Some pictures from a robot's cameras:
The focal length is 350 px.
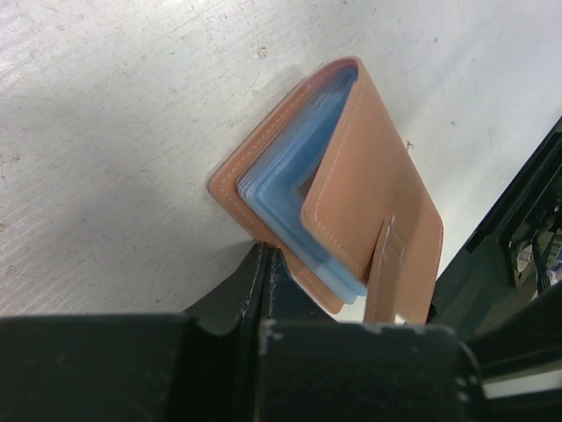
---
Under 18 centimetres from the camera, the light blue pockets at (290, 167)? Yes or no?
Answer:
Yes.
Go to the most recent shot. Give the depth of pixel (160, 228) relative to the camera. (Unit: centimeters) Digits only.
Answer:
12.6
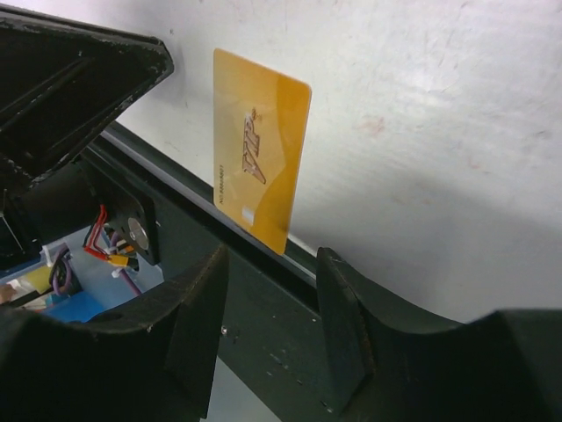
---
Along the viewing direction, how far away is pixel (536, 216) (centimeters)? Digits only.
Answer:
8.9
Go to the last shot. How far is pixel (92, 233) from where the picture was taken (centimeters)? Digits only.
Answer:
30.1
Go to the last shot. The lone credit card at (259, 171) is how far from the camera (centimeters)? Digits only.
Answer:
15.9
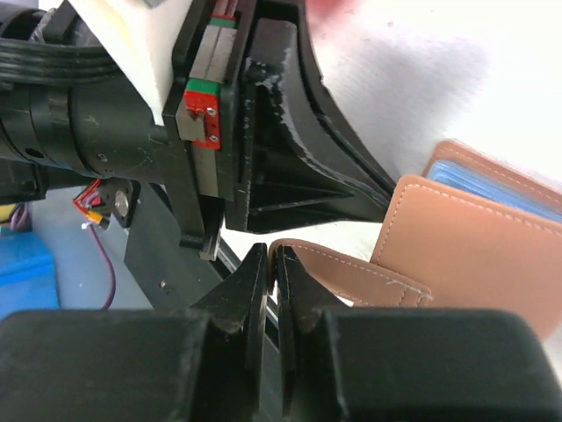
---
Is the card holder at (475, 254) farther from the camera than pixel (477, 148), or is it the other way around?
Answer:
pixel (477, 148)
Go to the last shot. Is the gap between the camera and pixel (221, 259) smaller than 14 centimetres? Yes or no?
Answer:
No.
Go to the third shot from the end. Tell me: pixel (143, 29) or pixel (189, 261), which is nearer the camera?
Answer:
pixel (143, 29)
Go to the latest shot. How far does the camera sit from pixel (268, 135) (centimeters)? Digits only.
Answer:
11.6
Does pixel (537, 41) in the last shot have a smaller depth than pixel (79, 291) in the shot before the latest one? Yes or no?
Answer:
Yes.
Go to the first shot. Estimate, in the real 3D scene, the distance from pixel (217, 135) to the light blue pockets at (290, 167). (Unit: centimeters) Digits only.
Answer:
3.1
